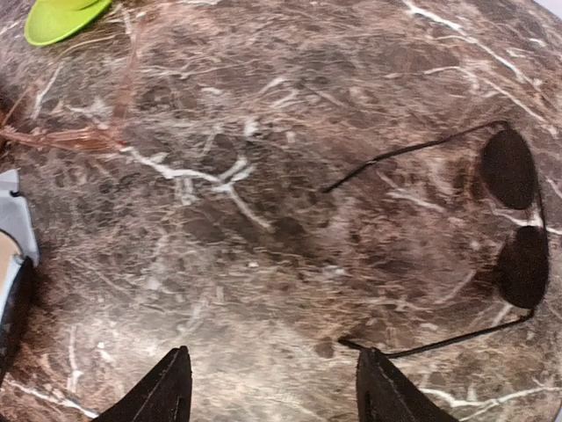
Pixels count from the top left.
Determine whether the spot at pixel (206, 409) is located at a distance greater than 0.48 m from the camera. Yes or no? no
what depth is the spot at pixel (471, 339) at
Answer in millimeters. The spot at pixel (471, 339) sits about 191 mm away.
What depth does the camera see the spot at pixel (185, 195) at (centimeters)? Its depth is about 21.6 cm.
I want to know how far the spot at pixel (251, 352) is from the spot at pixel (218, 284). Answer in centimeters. Straight line: 5.5 cm.
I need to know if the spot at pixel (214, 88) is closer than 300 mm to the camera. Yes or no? yes
